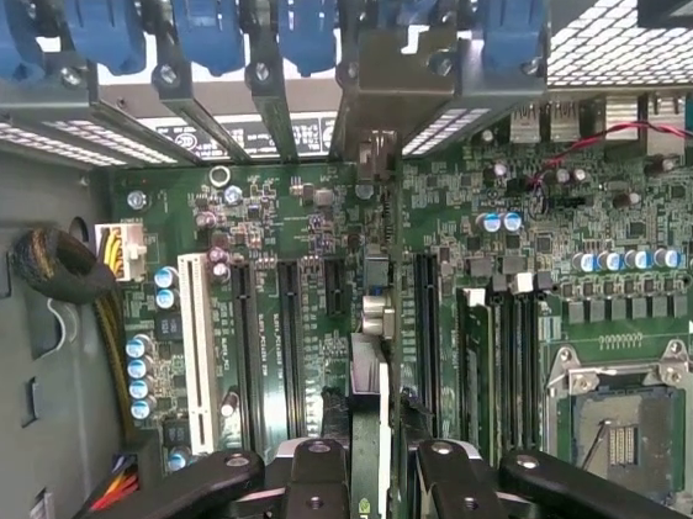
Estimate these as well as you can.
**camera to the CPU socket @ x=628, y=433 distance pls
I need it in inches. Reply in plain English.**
The CPU socket @ x=628, y=433 has a depth from the camera of 9.2 in.

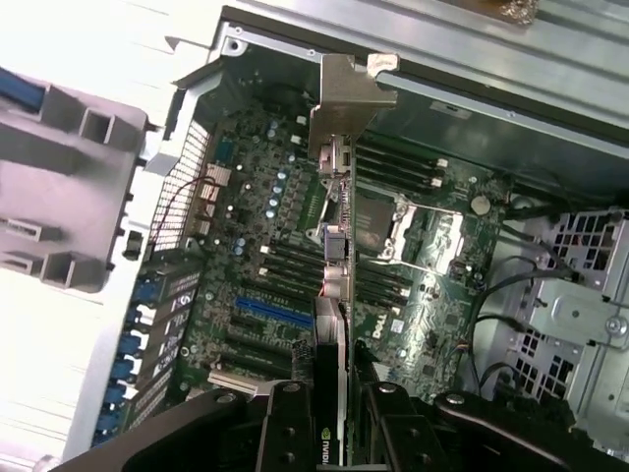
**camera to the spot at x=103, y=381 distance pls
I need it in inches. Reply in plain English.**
The spot at x=103, y=381 has a depth from the camera of 10.2 in.

